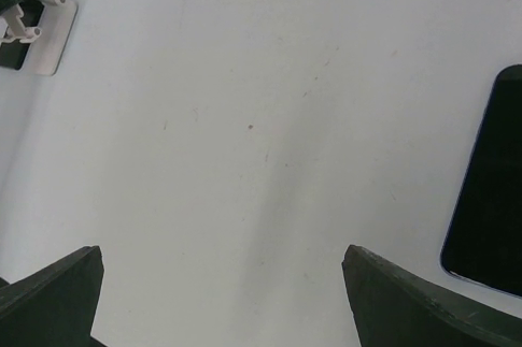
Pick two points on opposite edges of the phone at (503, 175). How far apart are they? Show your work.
Physical span ~ 14.6 cm
Endpoints: (503, 71), (503, 290)
Apparent span = 290 - 71 = 219 px
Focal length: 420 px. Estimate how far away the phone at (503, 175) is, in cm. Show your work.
Depth = focal length * physical span / apparent span = 420 * 14.6 / 219 = 28.0 cm
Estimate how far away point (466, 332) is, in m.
0.074
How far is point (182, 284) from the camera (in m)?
0.396
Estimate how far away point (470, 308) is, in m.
0.088
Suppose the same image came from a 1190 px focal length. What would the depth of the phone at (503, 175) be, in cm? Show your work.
Depth = focal length * physical span / apparent span = 1190 * 14.6 / 219 = 79.3 cm
